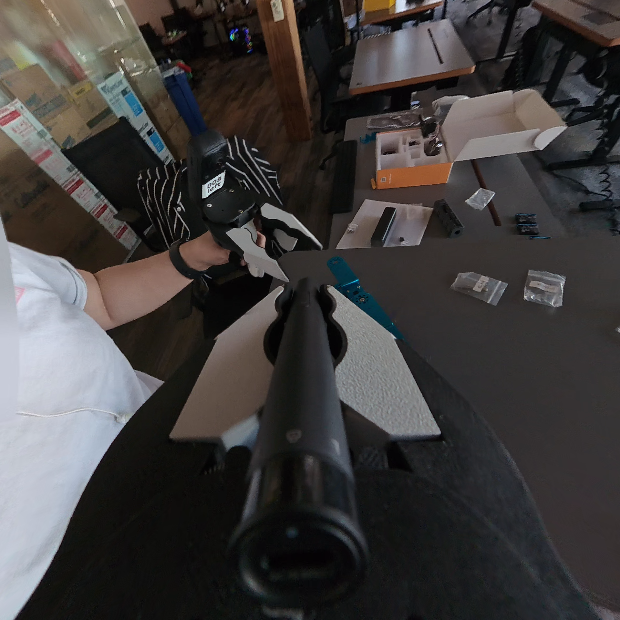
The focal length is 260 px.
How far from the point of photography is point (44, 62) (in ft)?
6.139

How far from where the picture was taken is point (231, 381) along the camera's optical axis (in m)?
0.078

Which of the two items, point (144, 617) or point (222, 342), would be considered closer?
point (144, 617)

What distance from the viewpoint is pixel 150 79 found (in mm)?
2747

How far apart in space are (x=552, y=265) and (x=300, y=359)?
46.7cm

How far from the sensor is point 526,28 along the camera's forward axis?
365.3 centimetres

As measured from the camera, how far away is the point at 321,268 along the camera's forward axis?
45.9cm

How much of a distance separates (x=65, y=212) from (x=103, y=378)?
2473 millimetres

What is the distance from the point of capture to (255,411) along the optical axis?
0.070m

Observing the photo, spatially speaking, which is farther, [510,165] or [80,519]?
[510,165]

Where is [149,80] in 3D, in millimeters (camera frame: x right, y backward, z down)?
(-1683, -2720, -2402)

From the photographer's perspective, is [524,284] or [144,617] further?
[524,284]

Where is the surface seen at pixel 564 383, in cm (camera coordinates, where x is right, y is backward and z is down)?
(28.1, -28.7, 8.1)

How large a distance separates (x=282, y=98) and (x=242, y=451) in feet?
11.931

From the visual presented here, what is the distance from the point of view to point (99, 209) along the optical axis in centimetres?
222.2

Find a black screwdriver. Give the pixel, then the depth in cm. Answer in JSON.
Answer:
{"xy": [302, 386], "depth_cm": 6.4}

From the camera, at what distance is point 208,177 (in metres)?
0.315

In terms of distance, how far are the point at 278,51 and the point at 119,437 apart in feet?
11.570
